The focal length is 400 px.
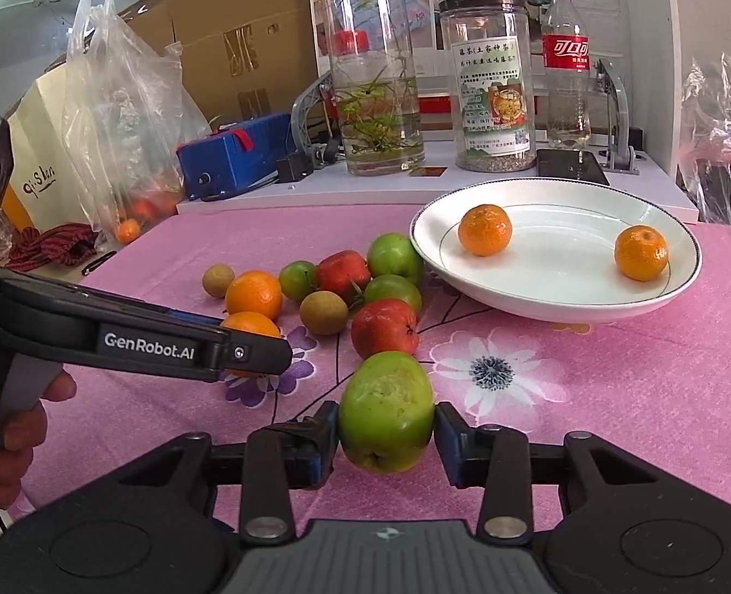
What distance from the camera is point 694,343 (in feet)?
0.569

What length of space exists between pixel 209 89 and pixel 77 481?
775 mm

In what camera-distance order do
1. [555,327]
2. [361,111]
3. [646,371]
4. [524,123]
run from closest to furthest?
1. [646,371]
2. [555,327]
3. [524,123]
4. [361,111]

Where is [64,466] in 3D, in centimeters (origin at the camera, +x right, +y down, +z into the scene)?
(-17.5, 9.5, 17.1)

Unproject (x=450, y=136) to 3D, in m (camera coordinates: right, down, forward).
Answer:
(0.125, -0.241, 0.568)

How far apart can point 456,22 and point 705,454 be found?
0.416 m

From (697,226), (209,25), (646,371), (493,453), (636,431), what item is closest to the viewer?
(493,453)

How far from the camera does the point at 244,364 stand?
16.1 centimetres

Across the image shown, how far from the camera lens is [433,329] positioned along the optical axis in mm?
227

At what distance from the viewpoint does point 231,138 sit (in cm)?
47.9

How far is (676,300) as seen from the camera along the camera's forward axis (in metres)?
0.207

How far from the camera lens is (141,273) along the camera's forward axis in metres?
0.374

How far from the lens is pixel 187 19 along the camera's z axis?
635mm

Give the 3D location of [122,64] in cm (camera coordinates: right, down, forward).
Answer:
(-32.1, -30.3, 39.9)

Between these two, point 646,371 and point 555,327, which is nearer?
point 646,371

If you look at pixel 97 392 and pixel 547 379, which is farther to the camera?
pixel 97 392

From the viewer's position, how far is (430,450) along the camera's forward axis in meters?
0.158

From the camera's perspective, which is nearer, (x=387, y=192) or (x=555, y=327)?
(x=555, y=327)

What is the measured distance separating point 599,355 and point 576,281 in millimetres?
64

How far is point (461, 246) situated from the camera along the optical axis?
0.933 feet

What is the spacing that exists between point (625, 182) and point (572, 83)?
0.162m

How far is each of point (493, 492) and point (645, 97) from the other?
614 mm

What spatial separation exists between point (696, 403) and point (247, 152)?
0.543 meters
